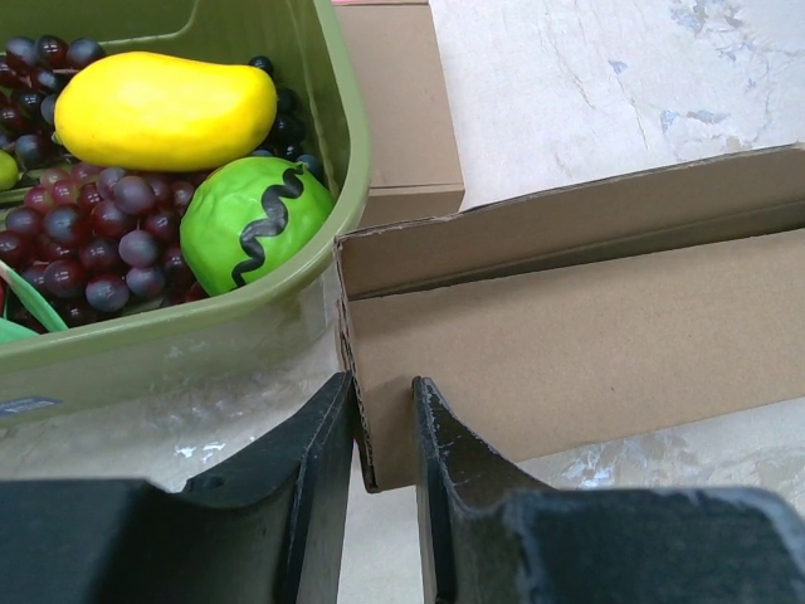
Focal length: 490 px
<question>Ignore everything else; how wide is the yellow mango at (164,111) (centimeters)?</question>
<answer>Roughly 6.2 cm</answer>
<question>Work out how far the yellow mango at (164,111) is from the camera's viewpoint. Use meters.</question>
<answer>Roughly 0.262 m</answer>
